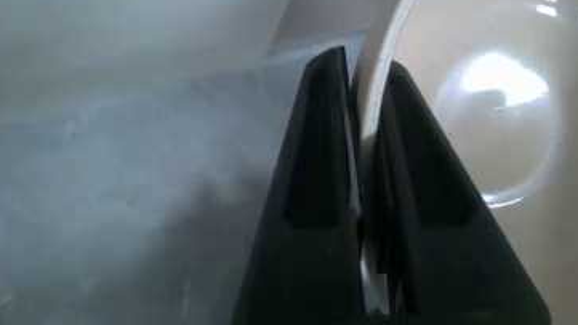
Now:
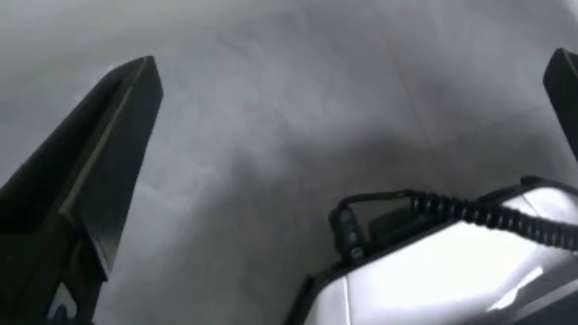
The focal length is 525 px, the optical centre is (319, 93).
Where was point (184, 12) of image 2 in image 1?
[185, 60]
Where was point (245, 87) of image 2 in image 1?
[212, 127]
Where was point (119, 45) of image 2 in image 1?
[128, 81]
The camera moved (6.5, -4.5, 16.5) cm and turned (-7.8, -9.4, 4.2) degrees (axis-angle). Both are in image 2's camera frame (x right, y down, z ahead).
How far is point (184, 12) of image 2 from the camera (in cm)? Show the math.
In image 1: (185, 60)
Lens distortion: small
Corrected for the turn = (185, 60) rotated by (7.8, 9.4, -4.2) degrees = (268, -4)
Parallax in x = 268 − 184 = 84 px
Pixels from centre = 268 − 319 = -51 px
Depth = (focal length × move right − pixels from centre × move ahead) ÷ parallax = (525 × 6.5 − (-51) × 16.5) ÷ 84 = (3412.5 − (-841.5)) ÷ 84 = 4254 ÷ 84 = 50.6 cm
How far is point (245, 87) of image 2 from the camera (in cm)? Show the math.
In image 1: (212, 127)
Lens distortion: small
Corrected for the turn = (212, 127) rotated by (7.8, 9.4, -4.2) degrees = (300, 60)
Parallax in x = 300 − 245 = 55 px
Pixels from centre = 300 − 319 = -19 px
Depth = (focal length × move right − pixels from centre × move ahead) ÷ parallax = (525 × 6.5 − (-19) × 16.5) ÷ 55 = (3412.5 − (-313.5)) ÷ 55 = 3726 ÷ 55 = 67.7 cm
